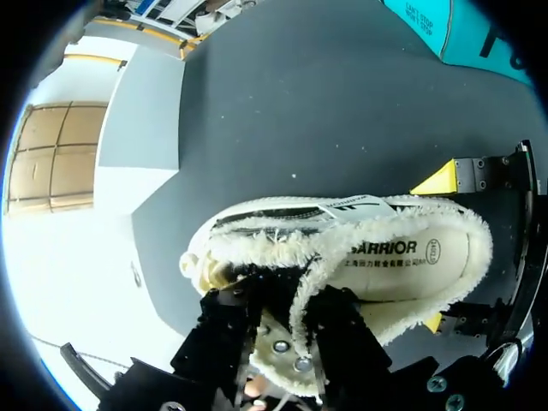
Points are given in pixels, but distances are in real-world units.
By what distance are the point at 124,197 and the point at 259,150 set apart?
31.5 cm

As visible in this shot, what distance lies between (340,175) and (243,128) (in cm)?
12.2

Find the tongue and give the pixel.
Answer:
(301, 282)

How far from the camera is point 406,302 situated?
90 millimetres

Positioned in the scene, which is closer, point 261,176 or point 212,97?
point 261,176

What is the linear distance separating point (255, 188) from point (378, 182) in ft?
0.39

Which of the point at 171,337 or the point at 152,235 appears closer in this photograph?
the point at 152,235

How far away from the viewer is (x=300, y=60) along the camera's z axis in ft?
0.49

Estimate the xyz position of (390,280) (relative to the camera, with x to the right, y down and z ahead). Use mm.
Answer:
(78, 49, 102)

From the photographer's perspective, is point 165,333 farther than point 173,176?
Yes

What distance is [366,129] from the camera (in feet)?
0.42

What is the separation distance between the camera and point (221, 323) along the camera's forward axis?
0.207 feet

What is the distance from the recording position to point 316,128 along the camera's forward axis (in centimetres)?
14.9

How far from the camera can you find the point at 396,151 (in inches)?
4.56

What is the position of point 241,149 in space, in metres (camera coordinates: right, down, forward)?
(-0.041, -0.068, 0.192)

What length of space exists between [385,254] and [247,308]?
0.308ft

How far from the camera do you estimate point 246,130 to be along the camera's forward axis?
0.617 feet

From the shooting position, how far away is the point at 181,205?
260 millimetres
